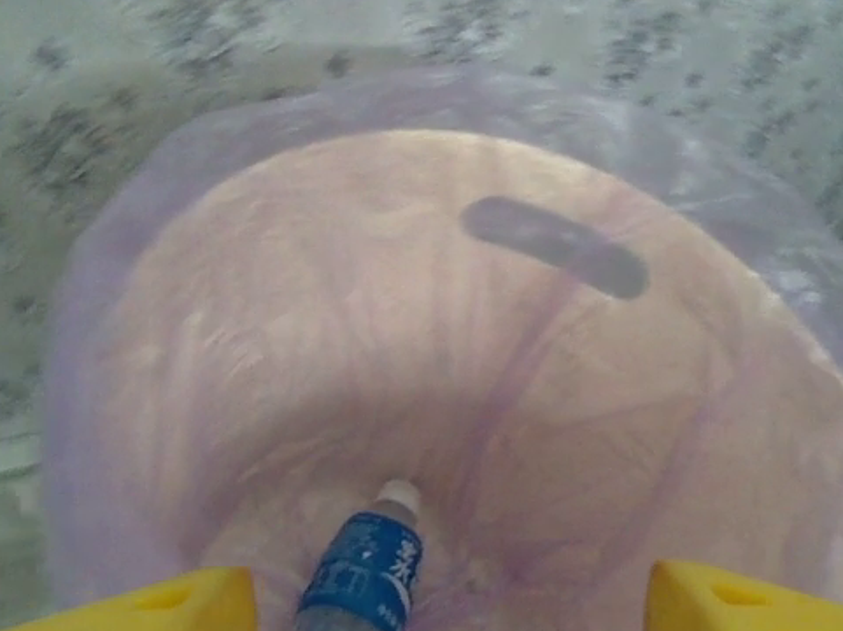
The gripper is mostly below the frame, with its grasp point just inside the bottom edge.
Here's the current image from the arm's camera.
Is the blue-labelled bottle at (363, 584) left or right of the gripper, and by how much?
[A] 2 inches to the right
[B] 2 inches to the left
Answer:
B
What's the approach-axis offset to the blue-labelled bottle at (363, 584) from the fingertips?
[A] 31 inches
[B] 9 inches
[C] 17 inches
Answer:
B
In this wrist-cam shot, is the bin at (204, 377) on the left or the right side of the fingers?
[A] left
[B] right
Answer:
A
how far is the bin at (204, 377) in front of gripper along the direction its pointing
[A] 4 inches
[B] 6 inches
Answer:
B
